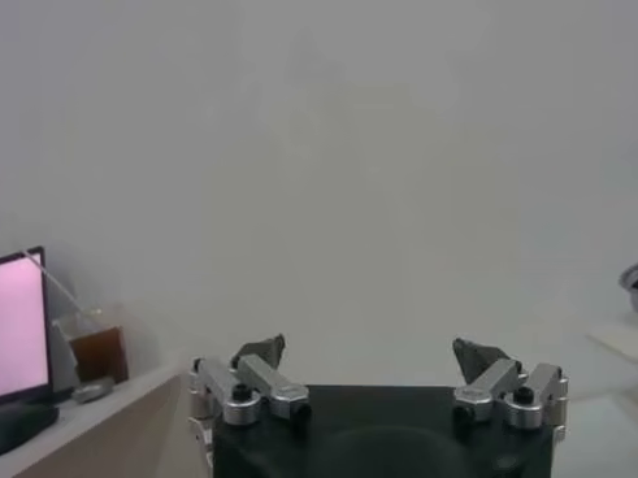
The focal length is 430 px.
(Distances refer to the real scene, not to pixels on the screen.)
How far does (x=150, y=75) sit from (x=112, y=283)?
355mm

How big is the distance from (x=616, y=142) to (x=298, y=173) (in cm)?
47.8

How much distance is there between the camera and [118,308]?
2.397 ft

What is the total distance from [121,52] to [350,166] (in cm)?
42.9

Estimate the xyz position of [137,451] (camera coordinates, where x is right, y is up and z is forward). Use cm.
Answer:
(-31.6, -37.1, 76.9)

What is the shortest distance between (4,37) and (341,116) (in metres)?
0.60

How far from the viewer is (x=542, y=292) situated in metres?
0.62

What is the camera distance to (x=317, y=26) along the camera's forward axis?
26.33 inches

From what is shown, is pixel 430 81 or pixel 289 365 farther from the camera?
pixel 289 365

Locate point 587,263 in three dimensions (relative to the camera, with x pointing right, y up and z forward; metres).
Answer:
(0.400, -0.036, 0.602)

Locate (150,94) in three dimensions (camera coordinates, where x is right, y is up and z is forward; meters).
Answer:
(-0.277, 0.239, 0.728)

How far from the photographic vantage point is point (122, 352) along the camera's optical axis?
707 mm

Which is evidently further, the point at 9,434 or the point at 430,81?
the point at 430,81

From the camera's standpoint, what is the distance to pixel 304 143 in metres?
0.68

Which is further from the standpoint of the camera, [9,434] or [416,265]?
[416,265]

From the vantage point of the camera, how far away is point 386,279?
26.13 inches

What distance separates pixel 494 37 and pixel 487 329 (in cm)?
44.0

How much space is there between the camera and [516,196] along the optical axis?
618 millimetres

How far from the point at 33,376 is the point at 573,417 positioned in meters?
0.82

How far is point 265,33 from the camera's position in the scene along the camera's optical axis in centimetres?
68.5

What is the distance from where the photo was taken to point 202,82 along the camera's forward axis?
0.71 meters
